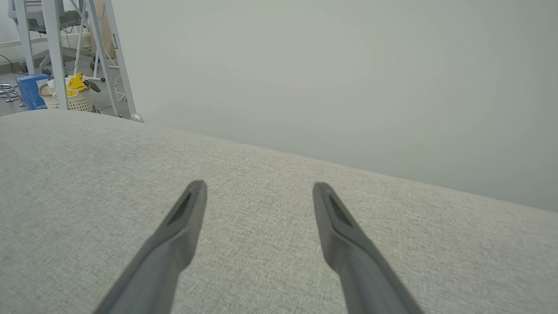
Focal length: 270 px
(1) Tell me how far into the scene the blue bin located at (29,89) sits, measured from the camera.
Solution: 133.9 cm.
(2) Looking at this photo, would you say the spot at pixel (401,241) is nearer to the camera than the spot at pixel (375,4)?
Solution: Yes.
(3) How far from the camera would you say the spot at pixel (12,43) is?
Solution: 219.2 cm.
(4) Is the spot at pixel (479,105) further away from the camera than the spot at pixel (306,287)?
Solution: Yes.
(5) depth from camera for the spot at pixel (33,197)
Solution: 21.4 cm.
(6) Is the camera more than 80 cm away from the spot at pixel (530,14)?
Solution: No.
